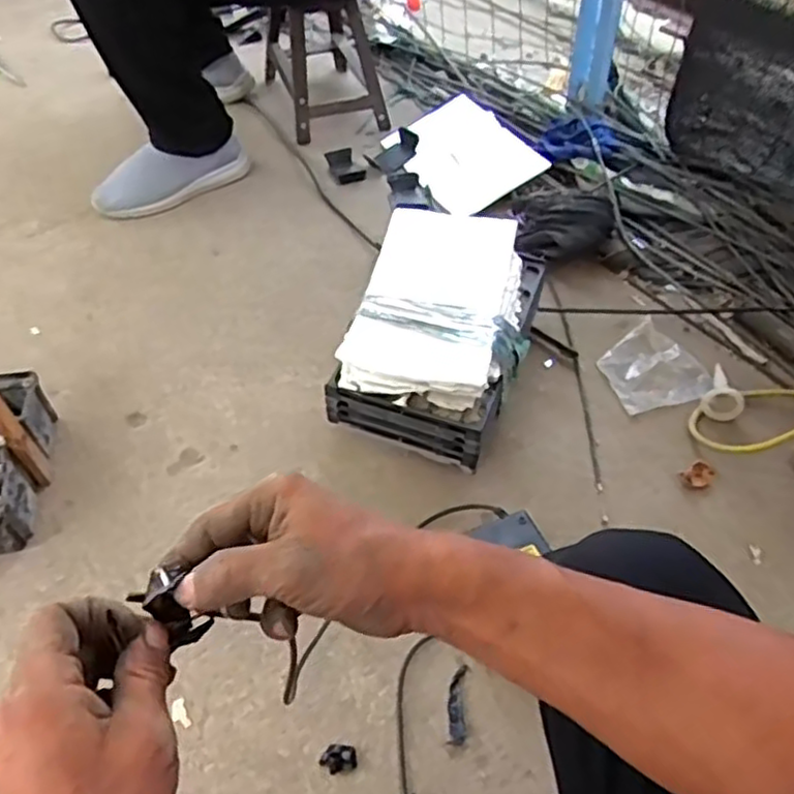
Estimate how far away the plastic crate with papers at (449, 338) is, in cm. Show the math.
Opposite edges: (495, 217), (402, 446)
Real size ≈ 31.0 cm
Size in pixels = √((495 − 402)² + (446 − 217)²) = 247 px
Focal length ≈ 720 px
Depth = focal length × real size / size in pixels = 720 × 31.0 / 247 = 90.4 cm
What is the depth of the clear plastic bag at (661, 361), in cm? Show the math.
Opposite edges: (633, 328), (696, 401)
Real size ≈ 12.8 cm
Size in pixels = √((696 − 633)² + (401 − 328)²) = 96 px
Depth = focal length × real size / size in pixels = 720 × 12.8 / 96 = 96.0 cm
